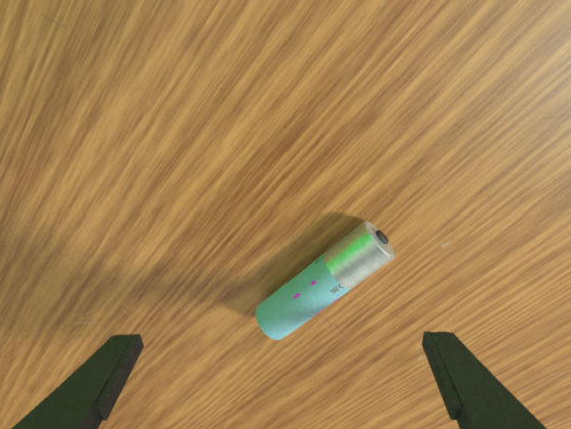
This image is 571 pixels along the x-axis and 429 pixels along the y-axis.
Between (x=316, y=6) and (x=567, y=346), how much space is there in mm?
151

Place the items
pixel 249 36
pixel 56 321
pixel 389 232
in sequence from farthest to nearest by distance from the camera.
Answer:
pixel 56 321 → pixel 389 232 → pixel 249 36

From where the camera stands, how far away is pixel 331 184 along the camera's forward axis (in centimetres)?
10.4

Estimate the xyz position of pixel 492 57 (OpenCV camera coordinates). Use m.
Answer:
(0.052, -0.040, 0.085)

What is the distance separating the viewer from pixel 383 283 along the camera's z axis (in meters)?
0.120

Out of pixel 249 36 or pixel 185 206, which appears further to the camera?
pixel 185 206

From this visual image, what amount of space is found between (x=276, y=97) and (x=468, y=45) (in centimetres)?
5.0

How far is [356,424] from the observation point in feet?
0.525

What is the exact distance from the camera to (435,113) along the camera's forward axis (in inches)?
3.64

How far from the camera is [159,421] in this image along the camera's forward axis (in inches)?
6.58

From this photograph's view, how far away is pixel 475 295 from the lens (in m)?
0.120

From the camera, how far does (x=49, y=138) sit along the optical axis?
10.3 centimetres

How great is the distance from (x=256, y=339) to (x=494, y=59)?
0.121m

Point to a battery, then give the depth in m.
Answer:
(325, 280), 0.105 m

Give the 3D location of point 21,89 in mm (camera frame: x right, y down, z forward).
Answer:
(-73, -34, 97)

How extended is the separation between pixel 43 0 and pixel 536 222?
0.493 ft

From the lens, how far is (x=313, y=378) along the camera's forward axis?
0.480 feet

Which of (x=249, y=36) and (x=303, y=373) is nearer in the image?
(x=249, y=36)
